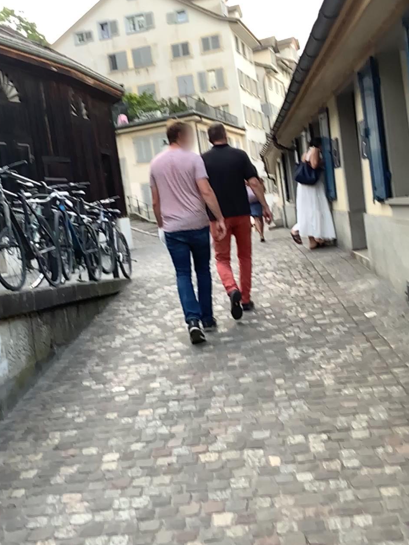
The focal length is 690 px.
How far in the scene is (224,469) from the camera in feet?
11.1

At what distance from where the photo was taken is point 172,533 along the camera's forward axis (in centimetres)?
286

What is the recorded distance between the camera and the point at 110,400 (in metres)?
4.60

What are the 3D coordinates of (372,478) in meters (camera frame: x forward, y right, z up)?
(3.08, 0.74, -0.90)

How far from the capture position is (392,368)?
4.46 meters

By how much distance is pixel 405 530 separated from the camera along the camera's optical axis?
2.66 meters

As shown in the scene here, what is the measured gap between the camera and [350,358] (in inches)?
189

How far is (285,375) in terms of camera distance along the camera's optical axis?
4666 mm

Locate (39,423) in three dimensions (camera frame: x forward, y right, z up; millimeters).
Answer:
(4325, -1027, -938)

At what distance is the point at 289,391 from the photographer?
14.3 ft

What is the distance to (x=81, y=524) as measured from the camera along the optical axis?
3031 mm
